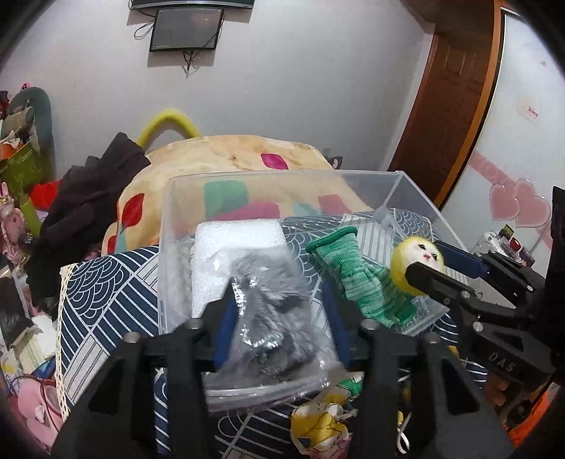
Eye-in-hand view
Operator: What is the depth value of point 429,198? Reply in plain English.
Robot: 171.2cm.
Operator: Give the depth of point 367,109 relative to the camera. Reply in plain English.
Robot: The depth is 162.4cm.
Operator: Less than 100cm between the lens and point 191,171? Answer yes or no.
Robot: Yes
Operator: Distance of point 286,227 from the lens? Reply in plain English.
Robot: It's roughly 22.6cm from the lens.
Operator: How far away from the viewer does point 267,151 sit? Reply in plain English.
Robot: Estimated at 74.3cm.
